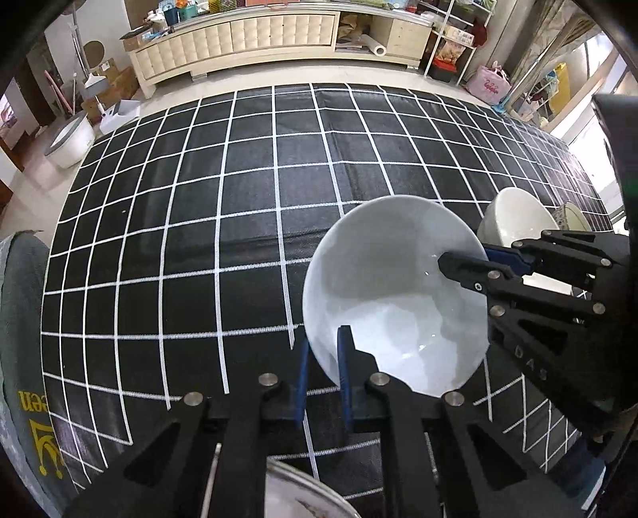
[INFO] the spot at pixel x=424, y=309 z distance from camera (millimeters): 151
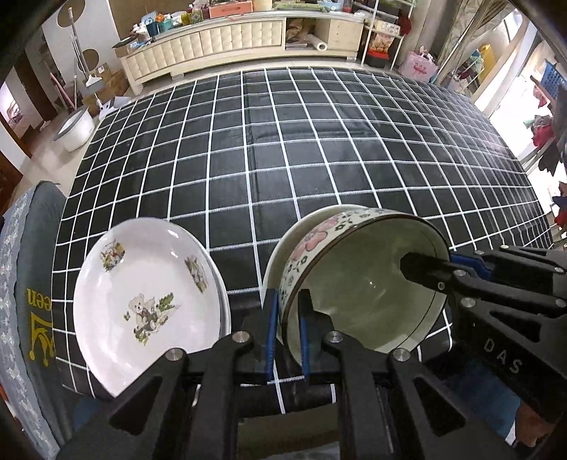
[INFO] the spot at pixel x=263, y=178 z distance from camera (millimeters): 250
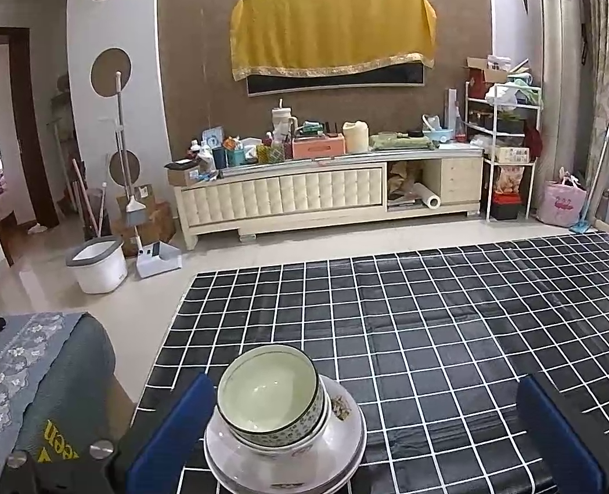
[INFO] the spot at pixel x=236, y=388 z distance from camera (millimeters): 340
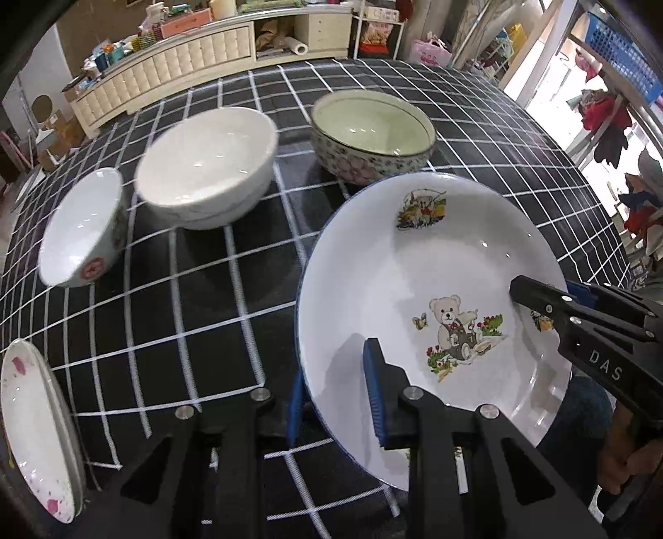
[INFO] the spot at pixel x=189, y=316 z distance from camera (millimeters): 156
